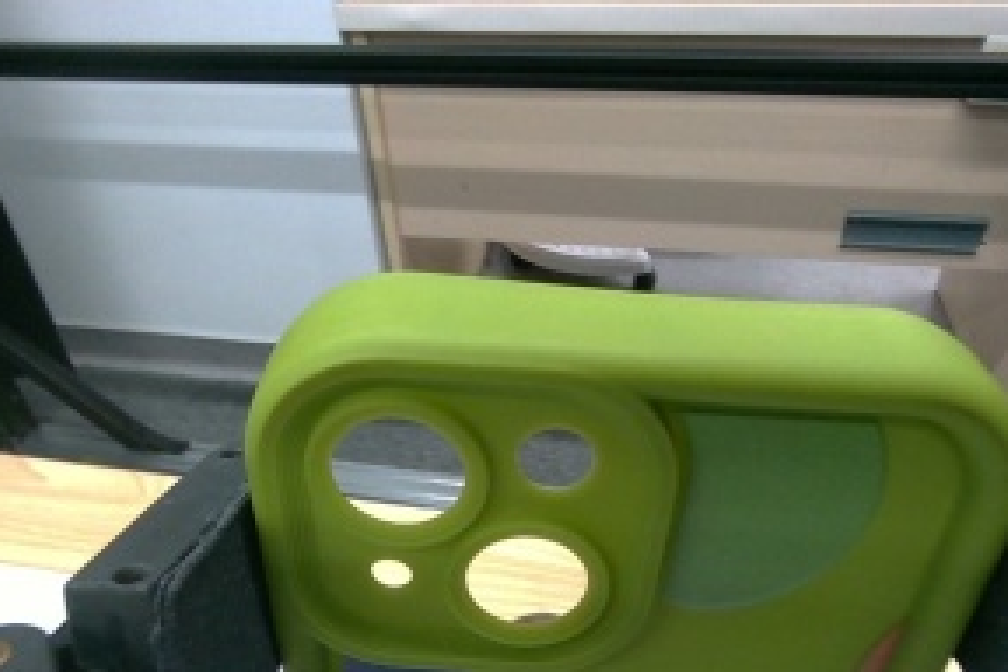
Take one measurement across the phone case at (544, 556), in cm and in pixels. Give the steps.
Real size ≈ 7.4 cm
Edge pixels: (267, 556), (995, 556)
Size in pixels = 995 − 267 = 728 px
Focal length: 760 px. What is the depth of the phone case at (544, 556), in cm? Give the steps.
Distance from the camera = focal length × real size / size in pixels = 760 × 7.4 / 728 = 7.7 cm
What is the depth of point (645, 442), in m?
0.071
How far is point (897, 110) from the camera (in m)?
1.120
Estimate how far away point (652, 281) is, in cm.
189.0
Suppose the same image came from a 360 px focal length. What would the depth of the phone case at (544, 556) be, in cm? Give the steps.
Distance from the camera = focal length × real size / size in pixels = 360 × 7.4 / 728 = 3.7 cm
